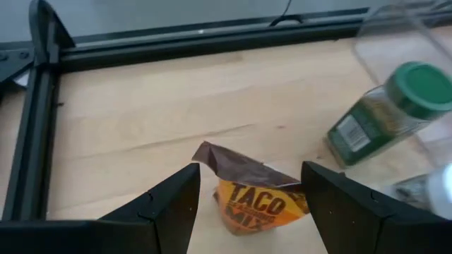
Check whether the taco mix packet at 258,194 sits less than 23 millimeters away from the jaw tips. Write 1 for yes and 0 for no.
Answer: 1
